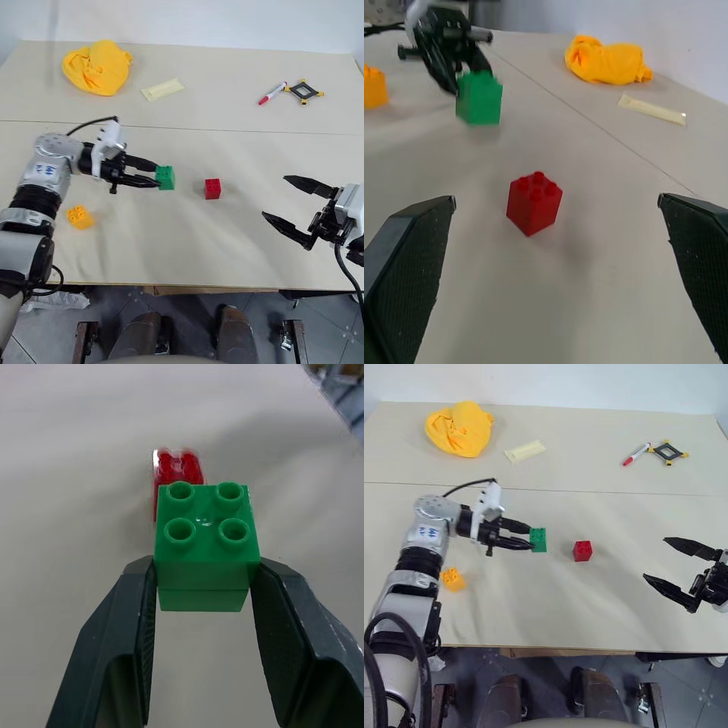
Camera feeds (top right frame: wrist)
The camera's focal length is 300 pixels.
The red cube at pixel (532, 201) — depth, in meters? about 0.230 m
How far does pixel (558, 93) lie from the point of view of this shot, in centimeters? about 53.4 cm
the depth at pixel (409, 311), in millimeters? about 67 mm
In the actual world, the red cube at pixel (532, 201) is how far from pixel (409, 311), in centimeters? about 16.5 cm
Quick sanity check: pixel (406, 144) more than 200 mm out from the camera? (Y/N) Y
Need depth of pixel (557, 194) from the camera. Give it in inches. about 9.6 in
